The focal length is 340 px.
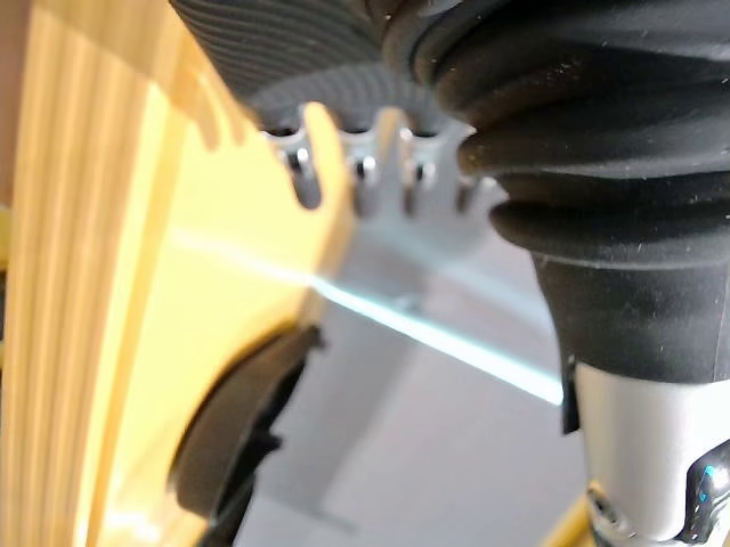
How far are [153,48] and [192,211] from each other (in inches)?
2.48

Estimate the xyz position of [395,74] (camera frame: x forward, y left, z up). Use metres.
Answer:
(0.080, -0.004, 0.049)

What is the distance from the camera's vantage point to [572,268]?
2.85 inches

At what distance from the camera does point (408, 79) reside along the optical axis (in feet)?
0.25

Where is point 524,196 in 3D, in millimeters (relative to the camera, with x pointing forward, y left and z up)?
(70, -30, 18)

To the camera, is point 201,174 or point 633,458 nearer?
point 633,458

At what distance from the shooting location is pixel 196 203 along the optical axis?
155 millimetres

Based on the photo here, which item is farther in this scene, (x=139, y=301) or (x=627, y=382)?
(x=139, y=301)

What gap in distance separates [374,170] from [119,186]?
93mm

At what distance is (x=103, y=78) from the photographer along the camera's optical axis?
0.11m

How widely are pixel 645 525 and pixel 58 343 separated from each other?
22.3 centimetres

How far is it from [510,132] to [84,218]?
0.15 metres

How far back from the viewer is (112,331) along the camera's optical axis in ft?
0.48

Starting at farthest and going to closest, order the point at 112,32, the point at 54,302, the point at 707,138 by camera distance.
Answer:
1. the point at 54,302
2. the point at 112,32
3. the point at 707,138

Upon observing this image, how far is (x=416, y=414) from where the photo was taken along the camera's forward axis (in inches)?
27.07

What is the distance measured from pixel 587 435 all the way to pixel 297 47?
12.0 cm

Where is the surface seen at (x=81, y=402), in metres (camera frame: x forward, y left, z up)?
(0.159, 0.136, -0.055)

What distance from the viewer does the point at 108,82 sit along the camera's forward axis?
11.4cm

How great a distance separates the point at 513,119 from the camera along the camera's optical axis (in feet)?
0.20

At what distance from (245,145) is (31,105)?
0.256 ft

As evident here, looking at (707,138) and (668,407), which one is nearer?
(707,138)

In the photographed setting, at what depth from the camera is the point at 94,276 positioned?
137 mm

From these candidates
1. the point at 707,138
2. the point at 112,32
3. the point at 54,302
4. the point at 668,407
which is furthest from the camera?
the point at 54,302
